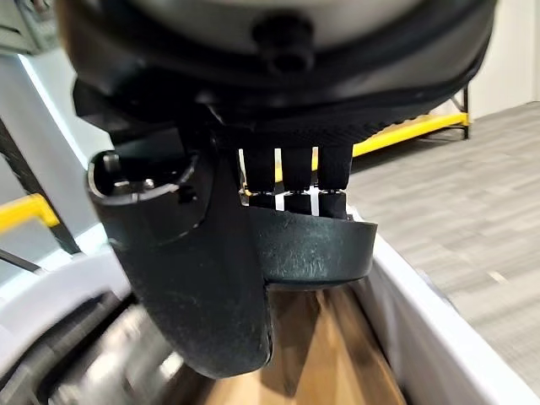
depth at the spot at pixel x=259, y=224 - 8 centimetres
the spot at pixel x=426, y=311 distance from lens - 15 centimetres
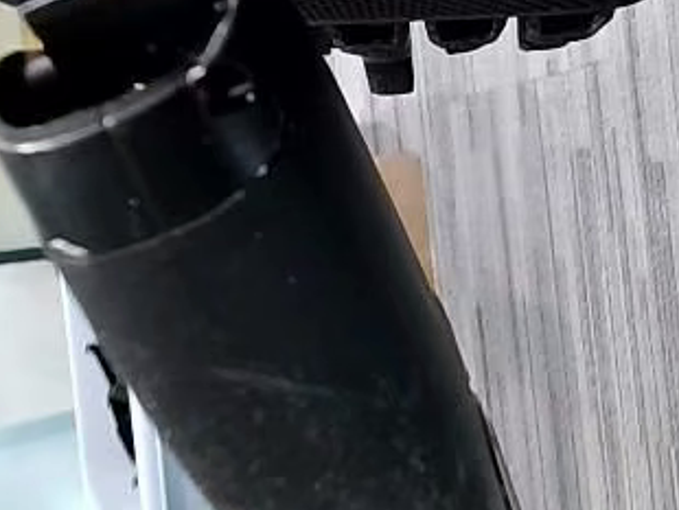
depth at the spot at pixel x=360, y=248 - 7 centimetres
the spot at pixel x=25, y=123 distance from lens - 6 centimetres
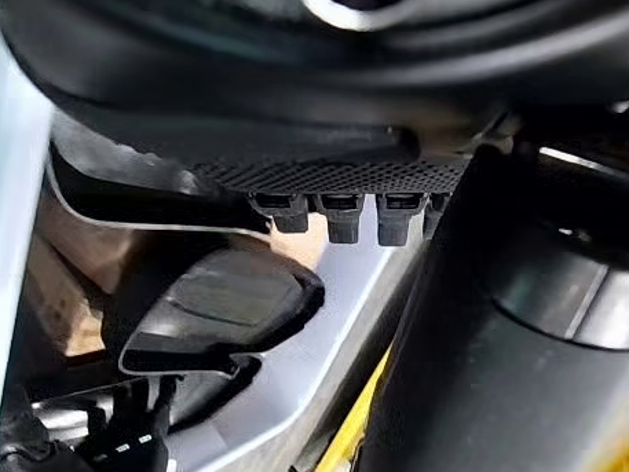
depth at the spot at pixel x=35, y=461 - 29 centimetres
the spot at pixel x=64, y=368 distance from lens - 37 centimetres
